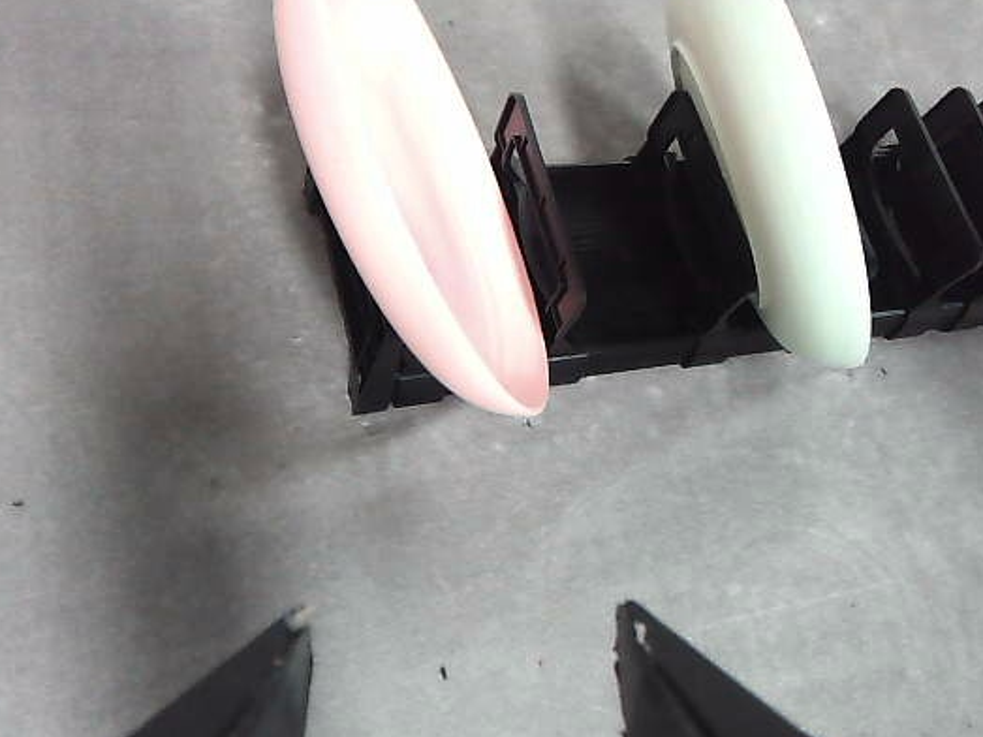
> Given the rack at pixel (639, 239) and the green plate at pixel (779, 162), which one is farther from the end-effector's fingertips?
Options: the rack | the green plate
the rack
> Which way must the pink plate at pixel (414, 183) move to reach the green plate at pixel (779, 162), left or right?
Options: right | left
right
> So if the arm pushes the gripper 180 mm forward, do the fingertips end up past the pink plate at pixel (414, 183) or not?
Options: Yes | No
No
